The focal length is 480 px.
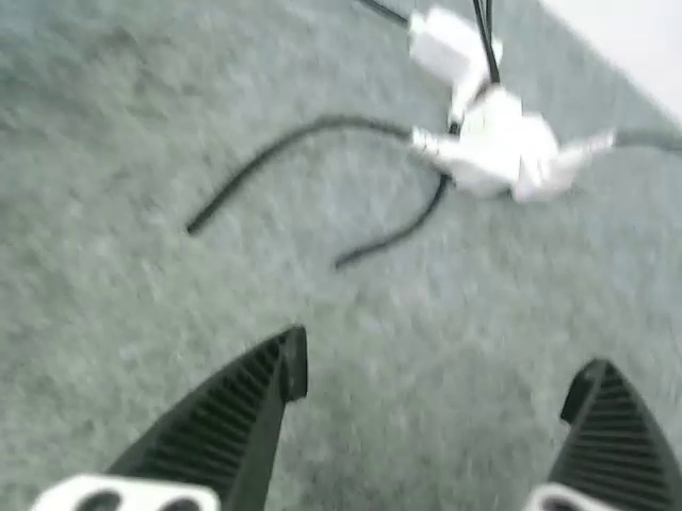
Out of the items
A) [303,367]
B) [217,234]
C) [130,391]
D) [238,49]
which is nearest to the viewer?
[303,367]

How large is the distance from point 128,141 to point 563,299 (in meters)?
0.208

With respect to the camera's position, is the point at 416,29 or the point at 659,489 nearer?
the point at 659,489

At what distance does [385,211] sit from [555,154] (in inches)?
3.66

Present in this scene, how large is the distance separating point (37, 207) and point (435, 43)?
211 millimetres

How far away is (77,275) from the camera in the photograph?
0.172m

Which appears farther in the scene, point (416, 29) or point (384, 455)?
point (416, 29)

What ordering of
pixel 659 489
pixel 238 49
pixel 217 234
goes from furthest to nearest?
pixel 238 49
pixel 217 234
pixel 659 489

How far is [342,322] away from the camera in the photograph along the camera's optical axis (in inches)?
7.37

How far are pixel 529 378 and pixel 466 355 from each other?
3.1cm

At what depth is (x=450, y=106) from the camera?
0.858 ft

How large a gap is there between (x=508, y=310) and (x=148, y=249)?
0.154m

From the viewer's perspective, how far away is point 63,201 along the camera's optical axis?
0.600 feet

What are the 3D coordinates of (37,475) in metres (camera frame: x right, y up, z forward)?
(-0.087, -0.065, 0.142)

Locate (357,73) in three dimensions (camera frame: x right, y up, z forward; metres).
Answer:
(0.011, 0.095, 0.255)

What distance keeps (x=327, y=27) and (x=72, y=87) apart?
13.4 cm

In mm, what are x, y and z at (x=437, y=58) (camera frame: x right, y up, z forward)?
(56, 109, 271)

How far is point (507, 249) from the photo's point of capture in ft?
0.760

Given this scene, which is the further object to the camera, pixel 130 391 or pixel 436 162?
pixel 436 162

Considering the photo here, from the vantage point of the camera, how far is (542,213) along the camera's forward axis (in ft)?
0.825

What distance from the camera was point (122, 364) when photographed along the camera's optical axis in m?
0.164

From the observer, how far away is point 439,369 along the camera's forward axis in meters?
0.191

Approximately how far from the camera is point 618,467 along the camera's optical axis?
3.23 inches
